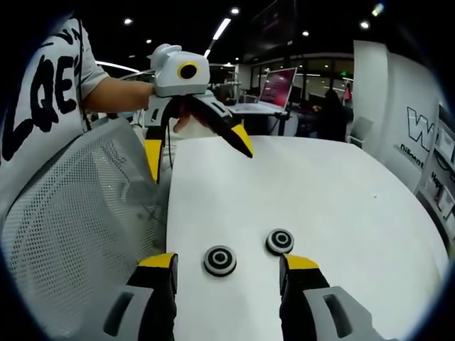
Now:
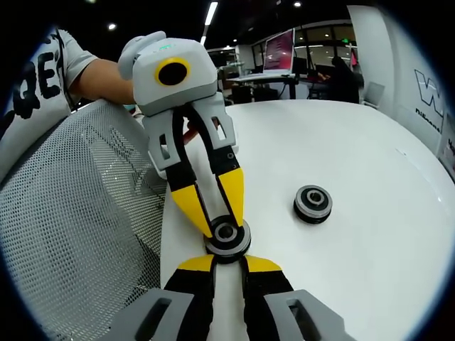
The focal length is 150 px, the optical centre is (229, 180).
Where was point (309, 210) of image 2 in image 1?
[276, 247]
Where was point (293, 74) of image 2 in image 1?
[286, 111]
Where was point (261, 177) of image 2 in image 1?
[244, 217]
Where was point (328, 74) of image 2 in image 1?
[320, 106]
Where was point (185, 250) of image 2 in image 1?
[186, 267]
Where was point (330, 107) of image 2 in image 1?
[313, 147]
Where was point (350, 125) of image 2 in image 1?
[328, 168]
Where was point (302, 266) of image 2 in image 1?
[268, 283]
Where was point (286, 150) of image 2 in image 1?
[266, 194]
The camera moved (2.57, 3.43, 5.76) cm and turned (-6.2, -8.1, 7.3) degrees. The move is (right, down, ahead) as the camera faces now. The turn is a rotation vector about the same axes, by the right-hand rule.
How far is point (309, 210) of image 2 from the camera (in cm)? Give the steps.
Same point in image 1: (276, 247)
Lens distortion: too large to triangulate
Estimated depth: about 12.8 cm
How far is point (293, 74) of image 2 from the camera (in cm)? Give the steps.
Same point in image 1: (286, 111)
Lens distortion: too large to triangulate
Estimated depth: about 47.3 cm
